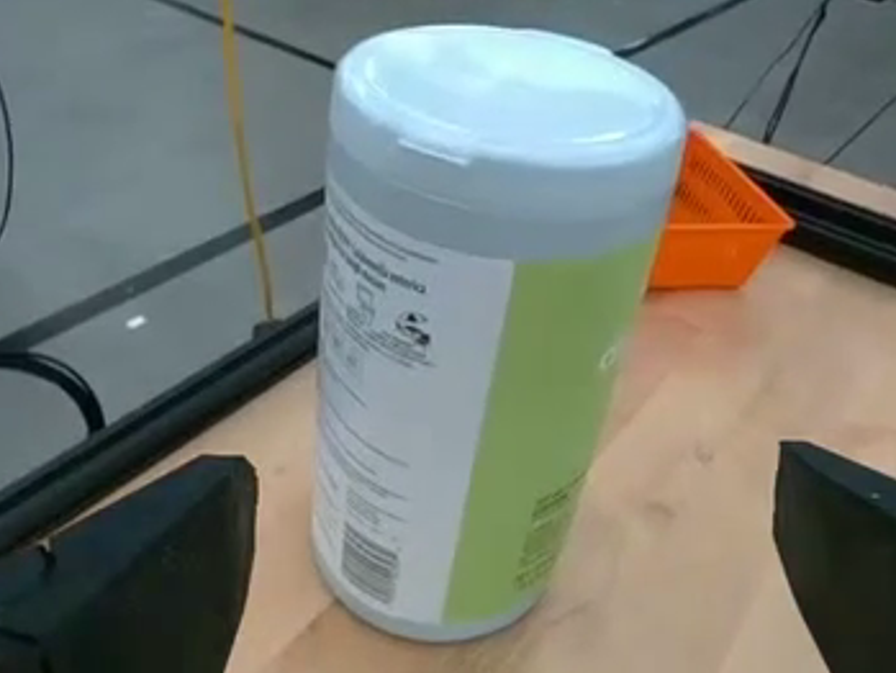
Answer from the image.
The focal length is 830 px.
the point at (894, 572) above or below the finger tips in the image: Below.
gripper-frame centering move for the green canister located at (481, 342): 0.3 centimetres right and 3.1 centimetres down.
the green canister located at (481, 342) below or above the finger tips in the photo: Above.
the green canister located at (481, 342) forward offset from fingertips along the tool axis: 12.7 centimetres.
